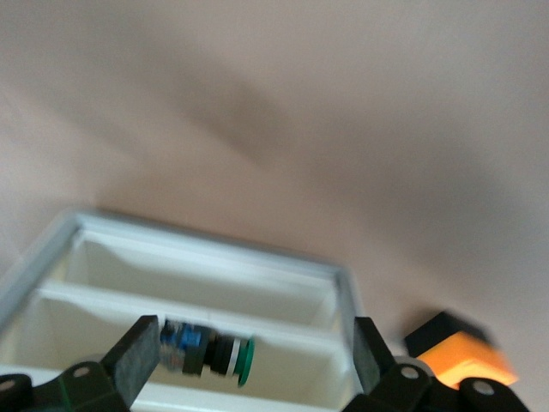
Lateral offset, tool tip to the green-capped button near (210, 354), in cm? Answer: Left by 4.3 cm
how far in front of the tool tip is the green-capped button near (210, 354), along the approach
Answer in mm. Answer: About 93 mm
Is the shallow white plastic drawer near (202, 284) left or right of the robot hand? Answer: Left
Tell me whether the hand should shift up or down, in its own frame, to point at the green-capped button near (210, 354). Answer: Down
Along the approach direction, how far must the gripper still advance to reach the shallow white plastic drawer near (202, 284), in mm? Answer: About 176 mm
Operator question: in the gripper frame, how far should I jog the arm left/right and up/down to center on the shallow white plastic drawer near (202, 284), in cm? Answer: Left by 6.7 cm / down by 3.0 cm
